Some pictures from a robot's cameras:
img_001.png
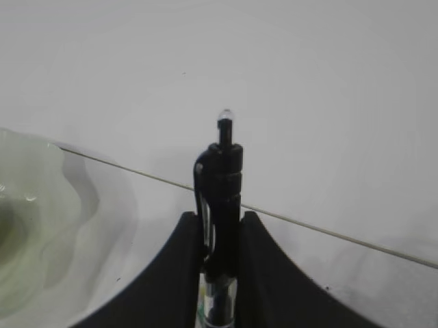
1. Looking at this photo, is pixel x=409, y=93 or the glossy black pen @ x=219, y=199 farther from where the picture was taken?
Pixel x=409, y=93
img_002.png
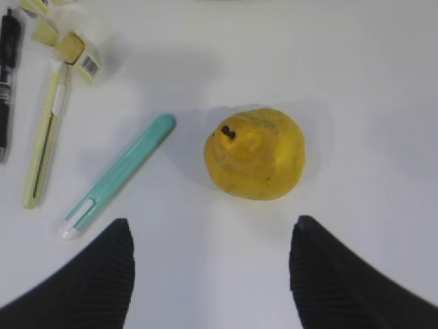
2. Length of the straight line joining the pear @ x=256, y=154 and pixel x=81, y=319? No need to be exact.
About 7 inches
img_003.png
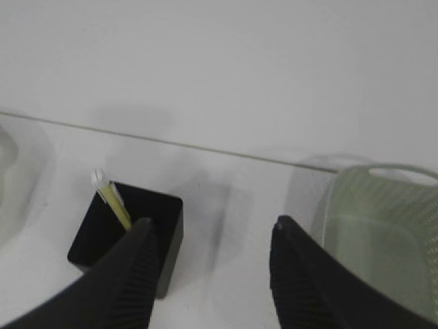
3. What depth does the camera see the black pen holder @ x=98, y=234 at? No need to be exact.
About 12 inches
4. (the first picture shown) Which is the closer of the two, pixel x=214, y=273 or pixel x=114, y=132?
Pixel x=214, y=273
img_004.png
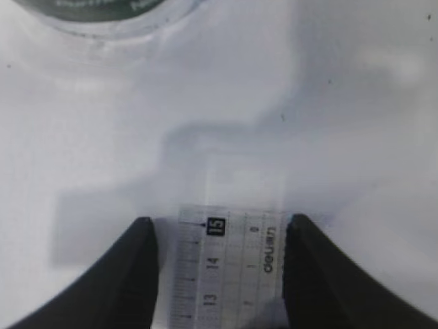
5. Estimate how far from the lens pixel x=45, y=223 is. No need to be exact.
About 5 inches
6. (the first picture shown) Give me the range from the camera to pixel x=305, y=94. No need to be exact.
About 18 inches
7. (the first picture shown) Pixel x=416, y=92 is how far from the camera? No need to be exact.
About 17 inches
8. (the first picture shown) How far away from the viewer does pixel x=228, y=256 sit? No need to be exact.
About 4 inches
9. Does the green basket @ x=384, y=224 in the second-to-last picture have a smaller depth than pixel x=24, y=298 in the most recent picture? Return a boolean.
False
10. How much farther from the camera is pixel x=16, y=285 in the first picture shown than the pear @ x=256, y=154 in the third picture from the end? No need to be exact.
3 inches
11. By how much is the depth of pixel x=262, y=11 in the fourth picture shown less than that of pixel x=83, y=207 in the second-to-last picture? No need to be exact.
11 inches
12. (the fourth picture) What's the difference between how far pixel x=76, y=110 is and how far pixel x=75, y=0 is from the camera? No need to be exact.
About 2 inches
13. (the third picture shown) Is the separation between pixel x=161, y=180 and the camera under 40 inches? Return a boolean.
True
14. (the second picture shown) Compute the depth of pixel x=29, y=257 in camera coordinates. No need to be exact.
About 12 inches
